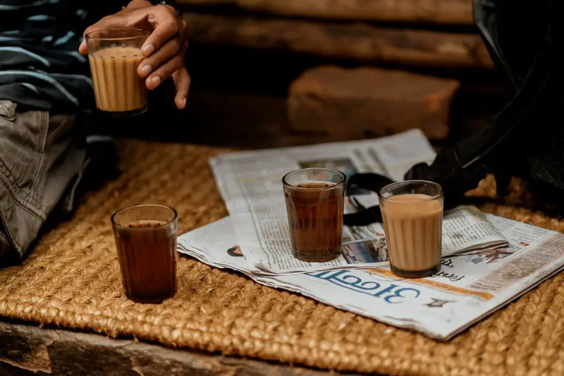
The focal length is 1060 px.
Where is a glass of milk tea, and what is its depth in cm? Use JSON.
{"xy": [413, 227], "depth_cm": 97.5}
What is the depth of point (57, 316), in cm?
99.1
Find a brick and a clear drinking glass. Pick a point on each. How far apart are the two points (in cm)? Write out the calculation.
Brick: pixel (369, 103), depth ~ 139.6 cm
Clear drinking glass: pixel (146, 251), depth ~ 97.2 cm
Gap in the image plane ~ 29.3 cm
Depth gap = 139.6 - 97.2 = 42.4 cm
Distance = sqrt(gap in the image plane**2 + depth gap**2) = sqrt(29.3**2 + 42.4**2) = 51.5 cm
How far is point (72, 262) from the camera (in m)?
1.079
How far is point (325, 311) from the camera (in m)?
0.974
